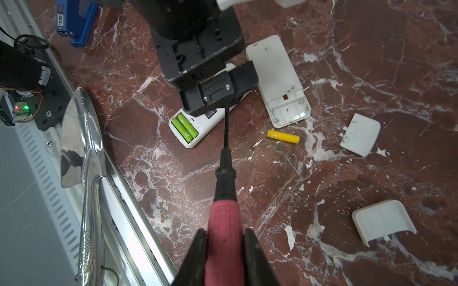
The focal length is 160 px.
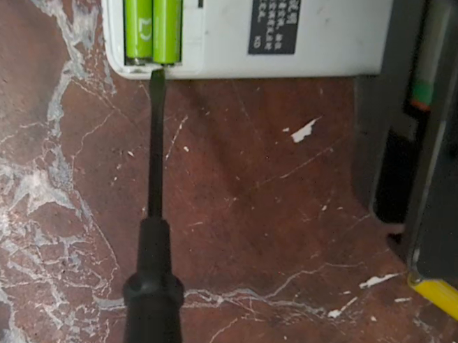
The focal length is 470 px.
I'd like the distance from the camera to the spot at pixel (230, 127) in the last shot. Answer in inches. Maybe 8.0 inches.
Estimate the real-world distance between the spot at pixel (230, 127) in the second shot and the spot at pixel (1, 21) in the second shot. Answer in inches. I'd say 3.9 inches.
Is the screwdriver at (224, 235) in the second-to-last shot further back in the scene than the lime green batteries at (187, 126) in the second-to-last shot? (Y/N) N
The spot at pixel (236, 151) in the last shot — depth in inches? It's about 8.1 inches away.
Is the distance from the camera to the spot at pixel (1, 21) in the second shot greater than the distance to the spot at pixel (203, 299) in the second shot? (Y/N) N
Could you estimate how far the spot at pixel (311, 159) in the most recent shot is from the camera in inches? Its depth is about 8.3 inches.
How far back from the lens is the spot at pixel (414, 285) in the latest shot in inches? It's roughly 8.9 inches from the lens.
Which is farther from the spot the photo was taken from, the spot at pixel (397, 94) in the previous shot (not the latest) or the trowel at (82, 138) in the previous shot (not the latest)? The trowel at (82, 138) in the previous shot (not the latest) sits farther back.
